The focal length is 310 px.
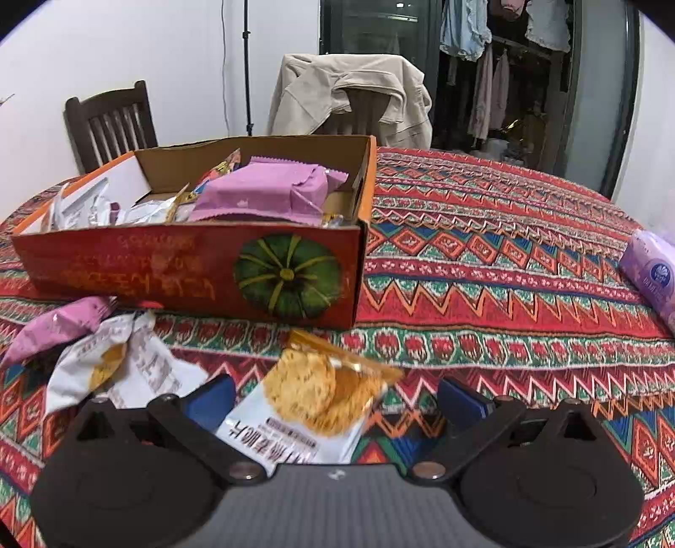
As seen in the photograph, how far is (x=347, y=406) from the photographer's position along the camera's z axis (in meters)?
0.134

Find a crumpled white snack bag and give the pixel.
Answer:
(114, 367)

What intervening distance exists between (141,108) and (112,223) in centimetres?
101.2

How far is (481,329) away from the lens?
0.188 metres

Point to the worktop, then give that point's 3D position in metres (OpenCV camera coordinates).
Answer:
(506, 270), at (0.144, -0.029, 0.240)

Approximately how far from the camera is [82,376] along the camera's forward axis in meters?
0.117

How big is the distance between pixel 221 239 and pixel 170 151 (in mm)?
289

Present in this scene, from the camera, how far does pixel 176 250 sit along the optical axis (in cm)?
15.5

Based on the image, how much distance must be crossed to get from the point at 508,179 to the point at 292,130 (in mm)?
755

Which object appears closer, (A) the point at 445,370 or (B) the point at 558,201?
(A) the point at 445,370

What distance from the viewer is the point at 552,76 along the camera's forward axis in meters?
2.201

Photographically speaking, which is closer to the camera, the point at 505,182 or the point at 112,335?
the point at 112,335

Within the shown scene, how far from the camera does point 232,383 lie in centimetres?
12.9

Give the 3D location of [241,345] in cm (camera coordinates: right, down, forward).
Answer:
(-5.6, 2.4, 17.6)

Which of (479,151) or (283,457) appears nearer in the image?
(283,457)

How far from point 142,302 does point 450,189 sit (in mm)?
373

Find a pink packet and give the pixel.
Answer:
(55, 325)

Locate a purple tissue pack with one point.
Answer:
(654, 274)

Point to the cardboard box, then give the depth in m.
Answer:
[190, 270], 0.165 m

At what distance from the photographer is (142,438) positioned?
2.84 inches

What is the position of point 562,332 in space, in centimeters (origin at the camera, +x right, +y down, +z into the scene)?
(16.4, 2.0, 18.6)

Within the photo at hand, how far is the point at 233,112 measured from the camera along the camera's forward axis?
1.417 metres
